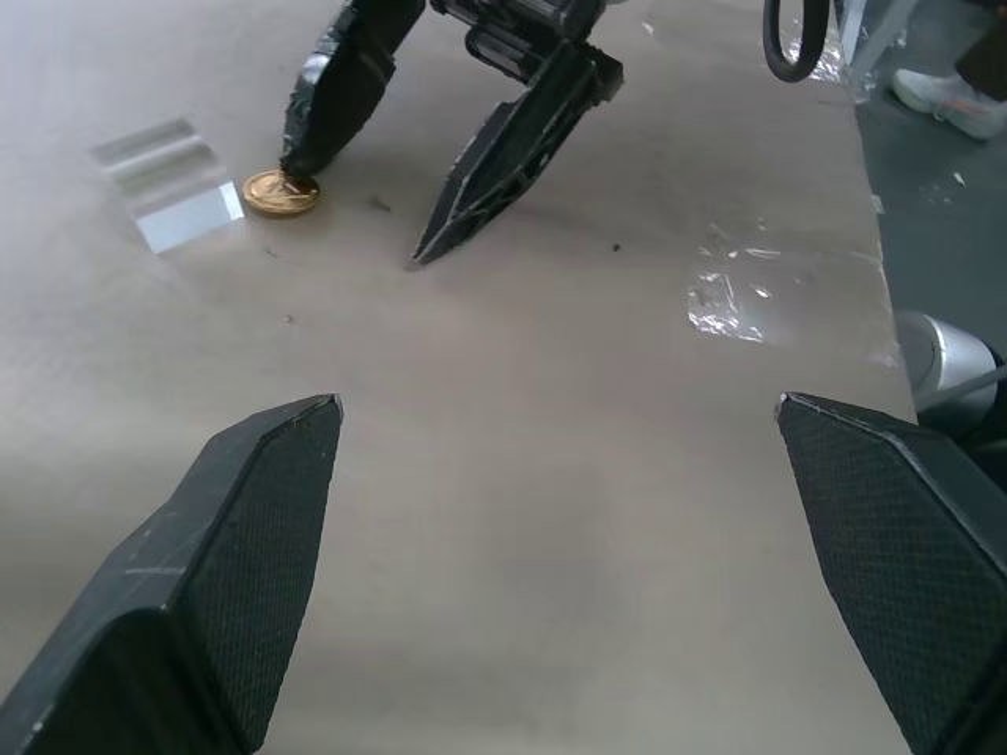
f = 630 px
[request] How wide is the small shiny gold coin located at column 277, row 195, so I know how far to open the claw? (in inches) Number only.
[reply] 0.9
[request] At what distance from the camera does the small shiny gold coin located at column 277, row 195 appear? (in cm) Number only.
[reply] 19.5
